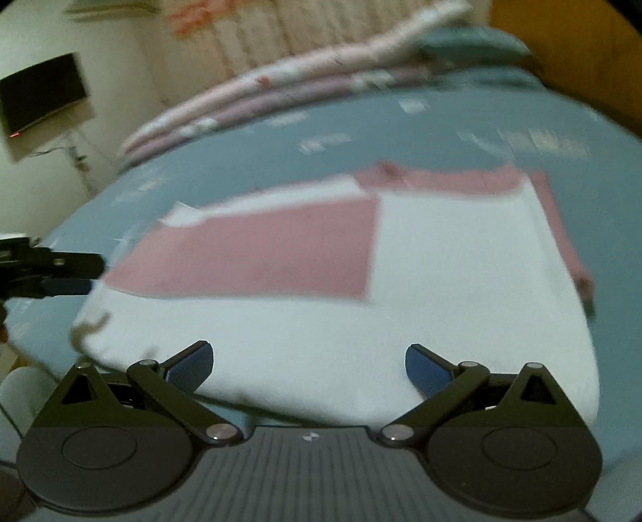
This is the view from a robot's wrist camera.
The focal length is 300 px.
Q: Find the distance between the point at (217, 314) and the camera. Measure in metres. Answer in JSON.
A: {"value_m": 0.211}
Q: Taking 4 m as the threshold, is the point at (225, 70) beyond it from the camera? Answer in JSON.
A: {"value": false}
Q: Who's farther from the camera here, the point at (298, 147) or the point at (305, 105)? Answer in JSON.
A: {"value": "point at (305, 105)"}
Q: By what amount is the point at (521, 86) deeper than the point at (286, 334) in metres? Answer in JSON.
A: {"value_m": 0.490}
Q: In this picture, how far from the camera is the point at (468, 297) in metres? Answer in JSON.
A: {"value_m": 0.161}
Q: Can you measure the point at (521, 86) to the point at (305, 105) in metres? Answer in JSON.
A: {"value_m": 0.820}
